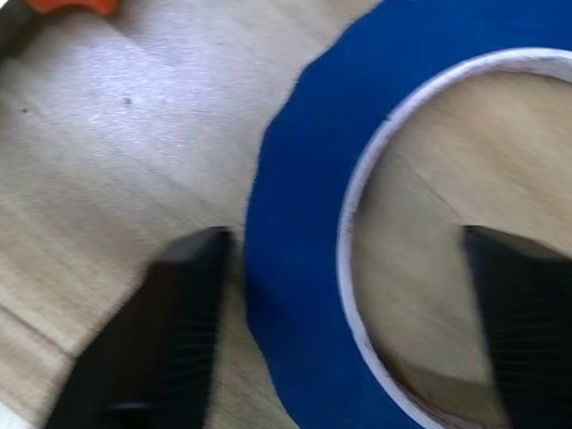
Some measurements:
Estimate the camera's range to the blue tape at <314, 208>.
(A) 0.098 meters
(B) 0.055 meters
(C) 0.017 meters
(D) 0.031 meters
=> (A) 0.098 meters
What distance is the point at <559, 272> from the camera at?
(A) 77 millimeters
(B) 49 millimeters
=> (A) 77 millimeters
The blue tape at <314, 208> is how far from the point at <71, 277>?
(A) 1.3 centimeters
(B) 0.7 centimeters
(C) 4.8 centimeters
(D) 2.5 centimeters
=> (C) 4.8 centimeters
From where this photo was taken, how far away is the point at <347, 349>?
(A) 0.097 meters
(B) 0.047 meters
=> (A) 0.097 meters
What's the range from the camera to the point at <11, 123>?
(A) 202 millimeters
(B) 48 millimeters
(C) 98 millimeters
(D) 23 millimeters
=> (C) 98 millimeters
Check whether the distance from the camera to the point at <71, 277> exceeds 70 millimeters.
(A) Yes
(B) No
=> (A) Yes
